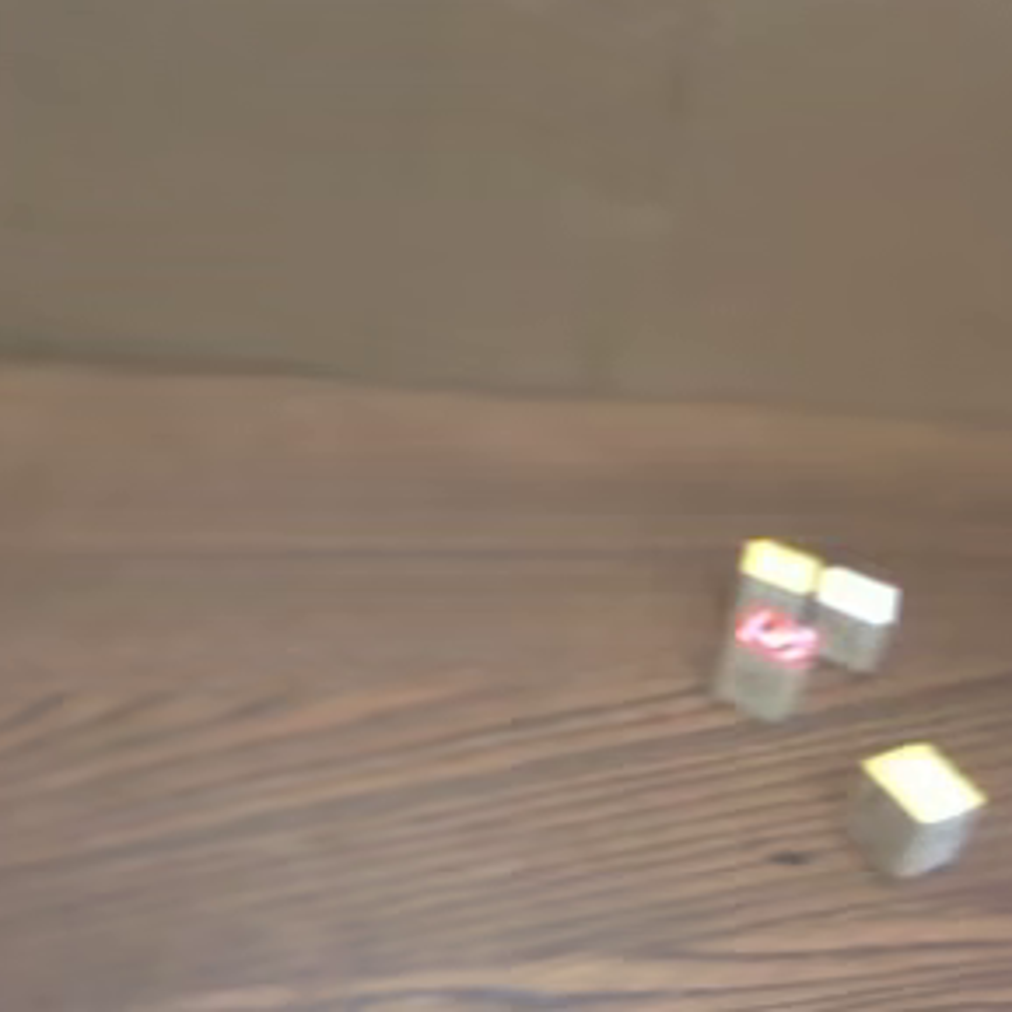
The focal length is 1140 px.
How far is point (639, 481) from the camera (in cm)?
61.5
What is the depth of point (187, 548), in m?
0.481
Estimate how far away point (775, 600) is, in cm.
50.0
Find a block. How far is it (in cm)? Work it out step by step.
Position in the image: (919, 803)
Edge pixels: (862, 766), (953, 857)
Size in the image = √((953 − 862)² + (857 − 766)²) = 129 px
Actual size ≈ 4.5 cm
Distance = focal length × actual size ÷ size in the image = 1140 × 4.5 ÷ 129 = 39.8 cm
